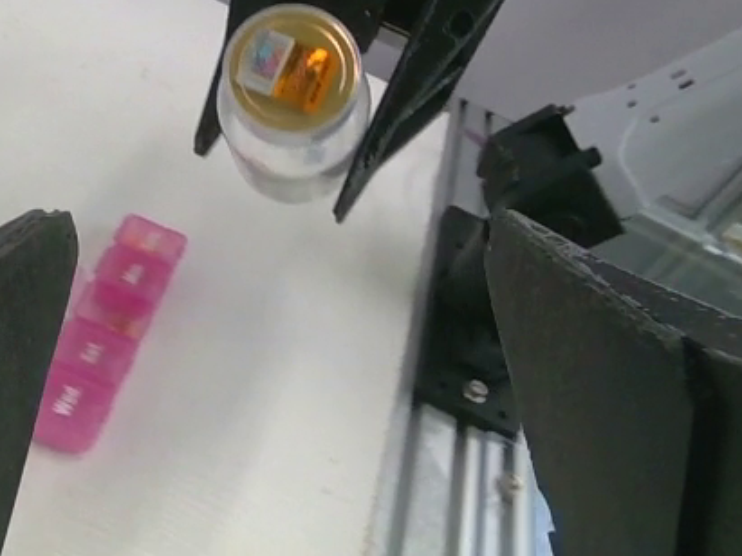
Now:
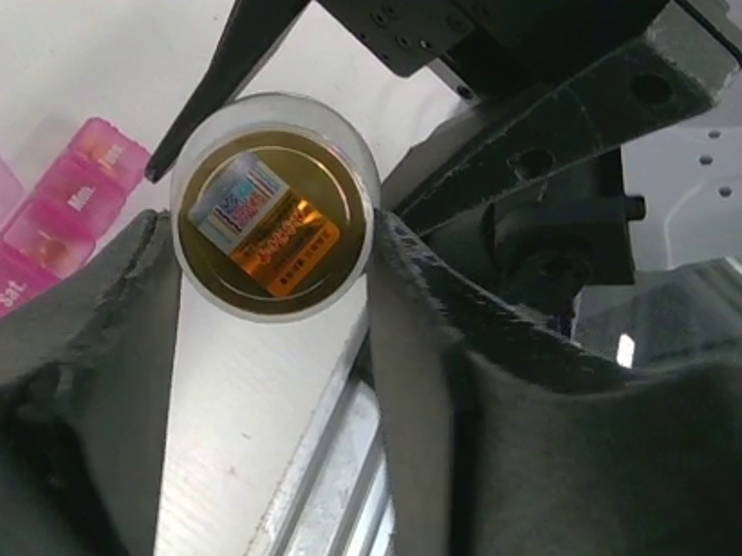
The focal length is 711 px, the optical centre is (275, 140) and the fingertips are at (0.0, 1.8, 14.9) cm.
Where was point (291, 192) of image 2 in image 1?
[298, 42]
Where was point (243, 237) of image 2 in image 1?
[275, 80]
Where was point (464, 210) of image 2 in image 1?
[429, 80]
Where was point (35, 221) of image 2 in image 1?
[99, 296]
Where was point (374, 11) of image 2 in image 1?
[331, 2]
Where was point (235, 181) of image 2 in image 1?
[260, 47]
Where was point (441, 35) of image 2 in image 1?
out of view
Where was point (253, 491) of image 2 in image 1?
[351, 507]
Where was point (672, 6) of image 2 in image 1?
out of view
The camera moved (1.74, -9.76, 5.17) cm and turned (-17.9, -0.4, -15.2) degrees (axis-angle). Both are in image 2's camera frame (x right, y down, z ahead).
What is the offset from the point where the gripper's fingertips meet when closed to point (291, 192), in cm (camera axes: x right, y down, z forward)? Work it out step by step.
Match in image 1: (298, 42)
Lens distortion: small
Corrected for the turn = (298, 42) rotated by (17.9, 0.4, 15.2) degrees = (364, -188)
Shift in y = -188 - 192 = -380 px
Pixels from centre = -188 - 140 = -328 px
Depth = (focal length * move down - pixels from centre * move ahead) / shift = (711 * (-9.76) - (-328) * 5.17) / (-380) = (-6939.36 - (-1695.76)) / (-380) = -5243.6 / (-380) = 13.8 cm
Right of the camera = (x - centre x) * depth / focal length = (291 - 275) * 13.8 / 711 = 0.3 cm
Down from the camera = (y - centre y) * depth / focal length = (192 - 140) * 13.8 / 711 = 1.0 cm
From the fingertips = (right, down, depth) - fingertips = (0.3, 1.0, 13.8) - (0.0, 1.8, 14.9) = (0.3, -0.8, -1.1) cm
Is that point where the fingertips would close? maybe
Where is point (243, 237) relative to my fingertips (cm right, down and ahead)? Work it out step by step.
Match in image 1: (275, 80)
Lens distortion: small
Corrected for the turn = (275, 80) rotated by (17.9, 0.4, 15.2) degrees = (328, -152)
Shift in y = -152 - 237 = -389 px
Pixels from centre = -152 - 140 = -292 px
Depth = (focal length * move down - pixels from centre * move ahead) / shift = (711 * (-9.76) - (-292) * 5.17) / (-389) = (-6939.36 - (-1509.64)) / (-389) = -5429.72 / (-389) = 14.0 cm
Right of the camera = (x - centre x) * depth / focal length = (243 - 275) * 14.0 / 711 = -0.6 cm
Down from the camera = (y - centre y) * depth / focal length = (237 - 140) * 14.0 / 711 = 1.9 cm
From the fingertips = (right, down, depth) - fingertips = (-0.6, 1.9, 14.0) - (0.0, 1.8, 14.9) = (-0.6, 0.1, -0.9) cm
Is that point where the fingertips would close? yes
